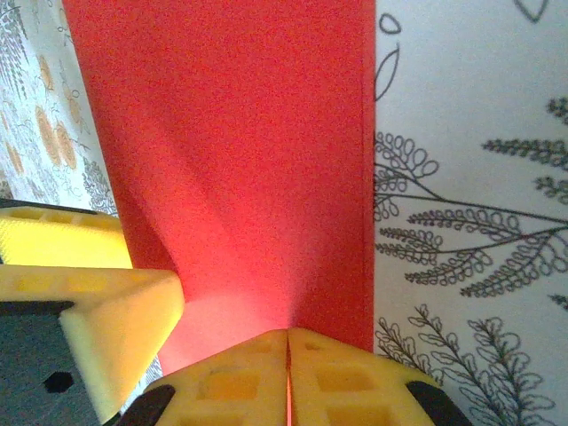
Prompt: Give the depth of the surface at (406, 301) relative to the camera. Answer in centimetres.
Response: Roughly 6.3 cm.

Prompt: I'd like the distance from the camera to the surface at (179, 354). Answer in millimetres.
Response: Roughly 143 mm.

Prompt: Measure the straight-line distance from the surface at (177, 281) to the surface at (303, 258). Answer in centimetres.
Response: Roughly 5.6 cm.

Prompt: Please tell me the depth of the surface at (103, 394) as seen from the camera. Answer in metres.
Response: Roughly 0.088 m.

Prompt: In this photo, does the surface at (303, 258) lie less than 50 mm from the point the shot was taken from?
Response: No.

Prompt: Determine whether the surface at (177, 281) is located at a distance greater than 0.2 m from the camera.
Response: No.

